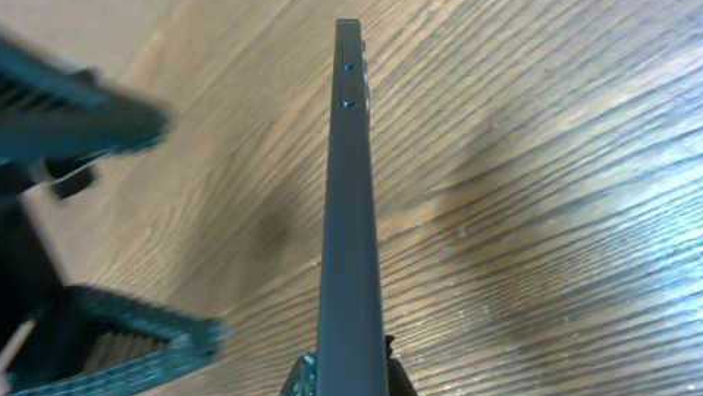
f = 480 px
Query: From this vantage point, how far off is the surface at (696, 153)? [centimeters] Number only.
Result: 17.2
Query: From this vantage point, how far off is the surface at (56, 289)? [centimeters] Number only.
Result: 20.9
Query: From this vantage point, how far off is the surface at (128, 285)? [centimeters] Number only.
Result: 46.5
